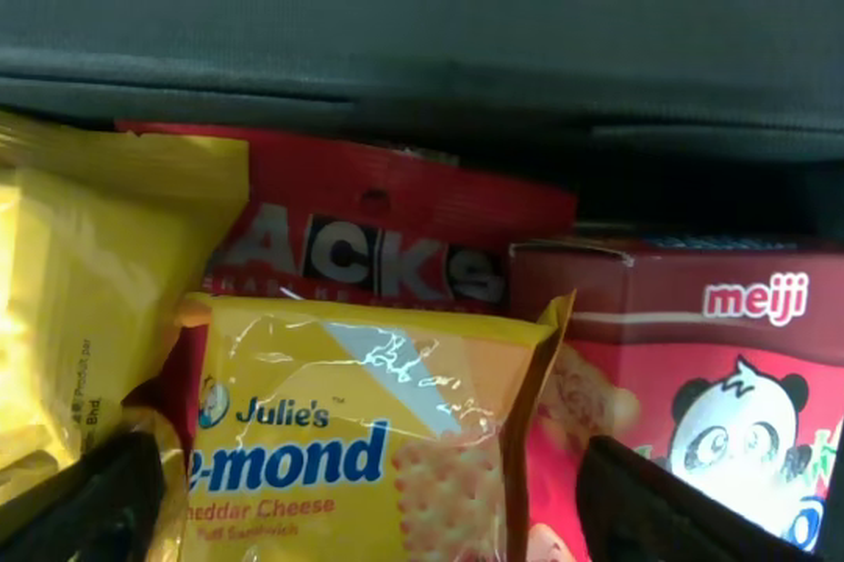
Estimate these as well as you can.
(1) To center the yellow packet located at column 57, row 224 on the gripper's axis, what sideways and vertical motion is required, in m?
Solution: Move the gripper 0.048 meters left and 0.045 meters up.
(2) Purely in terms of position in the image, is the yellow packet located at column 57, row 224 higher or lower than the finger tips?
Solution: The yellow packet located at column 57, row 224 is higher in the image.
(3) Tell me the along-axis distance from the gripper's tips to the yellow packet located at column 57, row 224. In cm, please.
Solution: Looks like 0.5 centimeters.
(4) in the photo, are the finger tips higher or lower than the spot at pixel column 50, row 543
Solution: In the photo, the finger tips appear higher than the spot at pixel column 50, row 543.
